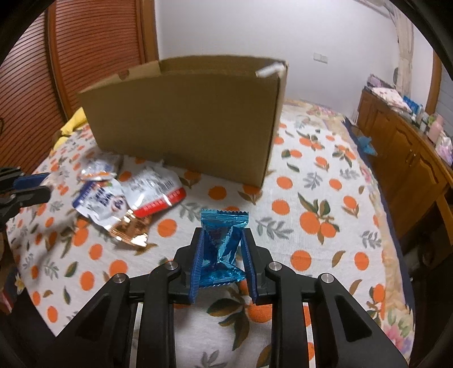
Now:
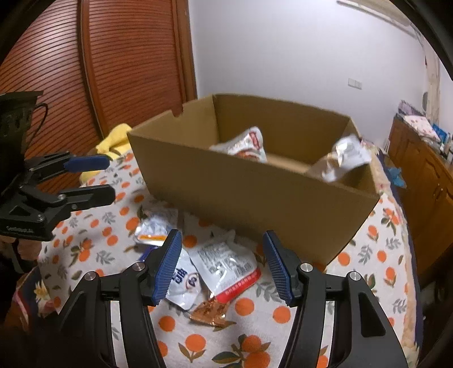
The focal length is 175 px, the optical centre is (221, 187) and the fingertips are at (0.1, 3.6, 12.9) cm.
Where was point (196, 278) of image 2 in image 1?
[122, 202]
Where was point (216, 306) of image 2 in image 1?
[134, 223]
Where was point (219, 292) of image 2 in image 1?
[137, 207]
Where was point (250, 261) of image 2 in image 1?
[172, 180]
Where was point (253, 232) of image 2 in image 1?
[184, 161]
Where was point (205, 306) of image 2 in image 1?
[121, 222]
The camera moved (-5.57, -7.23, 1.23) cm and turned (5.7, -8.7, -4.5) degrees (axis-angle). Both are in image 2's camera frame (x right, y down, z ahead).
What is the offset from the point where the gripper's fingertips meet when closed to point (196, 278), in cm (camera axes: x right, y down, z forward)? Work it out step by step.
Same point in image 1: (122, 202)
Lens distortion: too large to triangulate
Depth by eye ≈ 16.7 cm
Right of the camera ≈ -2.7 cm
Down from the camera ≈ 9.8 cm
From the fingertips = (right, down, depth) − fingertips = (-2.7, 9.8, 16.7) − (0.1, 3.6, 12.9) = (-2.8, 6.2, 3.8) cm
Between the fingers? no
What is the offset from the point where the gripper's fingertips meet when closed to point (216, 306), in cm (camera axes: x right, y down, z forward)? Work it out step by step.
Same point in image 1: (134, 223)
Lens distortion: too large to triangulate
Depth by eye ≈ 13.8 cm
Right of the camera ≈ -0.5 cm
Down from the camera ≈ 11.4 cm
From the fingertips = (right, down, depth) − fingertips = (-0.5, 11.4, 13.8) − (0.1, 3.6, 12.9) = (-0.6, 7.8, 0.9) cm
Between the fingers? no
